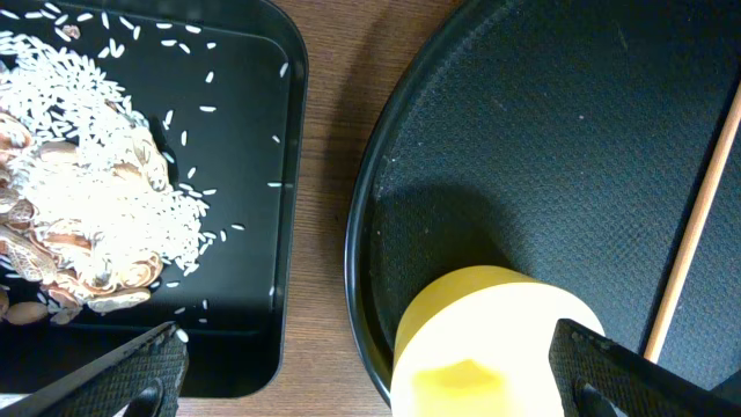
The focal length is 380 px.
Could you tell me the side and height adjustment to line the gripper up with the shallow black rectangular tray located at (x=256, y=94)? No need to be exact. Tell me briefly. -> The move is 6 cm left and 4 cm up.
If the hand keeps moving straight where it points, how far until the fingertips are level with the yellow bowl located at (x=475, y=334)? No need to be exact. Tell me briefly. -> Looks like 8 cm.
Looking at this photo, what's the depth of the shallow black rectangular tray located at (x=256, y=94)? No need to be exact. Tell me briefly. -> Somewhere near 19 cm.
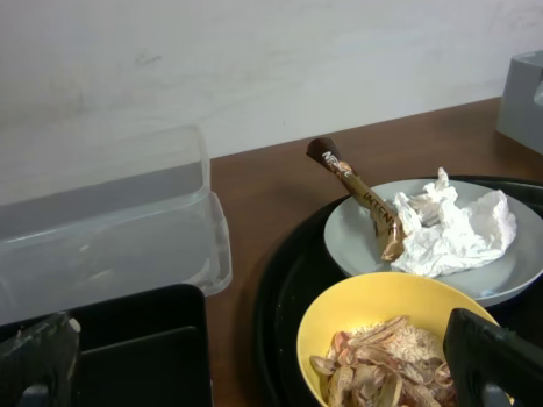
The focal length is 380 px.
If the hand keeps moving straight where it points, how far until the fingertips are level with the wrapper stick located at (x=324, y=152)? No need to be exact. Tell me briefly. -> Looks like 33 cm.
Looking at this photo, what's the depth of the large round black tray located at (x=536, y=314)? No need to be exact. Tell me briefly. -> Somewhere near 28 cm.
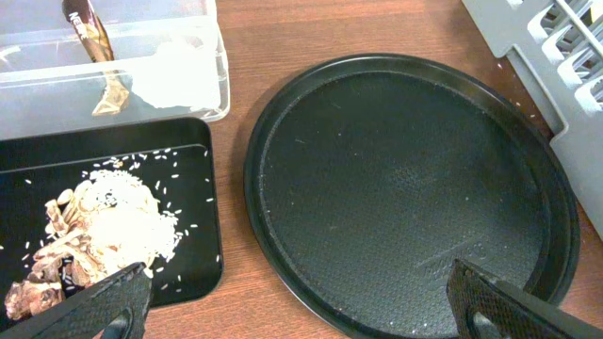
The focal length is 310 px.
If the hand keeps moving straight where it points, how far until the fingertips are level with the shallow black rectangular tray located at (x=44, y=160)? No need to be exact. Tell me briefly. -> Looks like 23 cm.
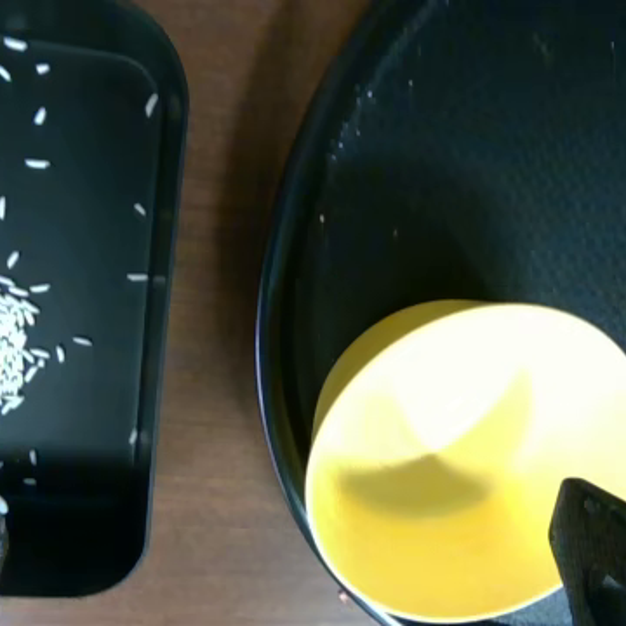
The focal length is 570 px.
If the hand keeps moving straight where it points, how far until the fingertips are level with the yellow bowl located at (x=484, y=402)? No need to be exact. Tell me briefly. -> Looks like 12 cm.
